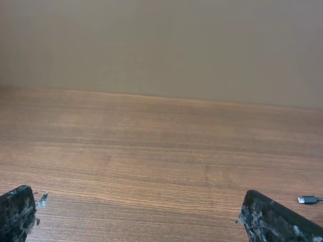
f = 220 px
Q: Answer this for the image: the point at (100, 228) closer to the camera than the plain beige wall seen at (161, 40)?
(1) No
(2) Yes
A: 2
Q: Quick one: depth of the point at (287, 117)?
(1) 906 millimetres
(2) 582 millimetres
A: 2
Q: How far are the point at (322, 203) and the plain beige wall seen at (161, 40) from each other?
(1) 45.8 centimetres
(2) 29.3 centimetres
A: 1
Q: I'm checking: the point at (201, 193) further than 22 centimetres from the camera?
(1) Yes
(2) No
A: 1
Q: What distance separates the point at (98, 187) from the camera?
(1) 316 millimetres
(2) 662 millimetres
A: 1
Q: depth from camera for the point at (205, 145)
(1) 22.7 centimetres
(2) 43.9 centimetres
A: 2
